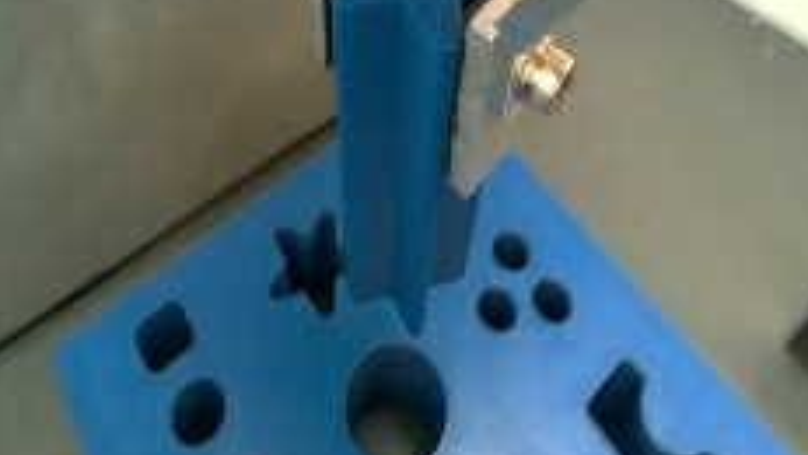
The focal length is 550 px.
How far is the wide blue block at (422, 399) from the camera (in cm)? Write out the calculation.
Physical size ~ 28.4 cm
Edges: (68, 399), (736, 399)
Apparent size = 736 - 68 = 668 px
Depth = focal length * physical size / apparent size = 550 * 28.4 / 668 = 23.4 cm
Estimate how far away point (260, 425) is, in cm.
22.5
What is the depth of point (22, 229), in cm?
29.1
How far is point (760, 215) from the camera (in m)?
0.345
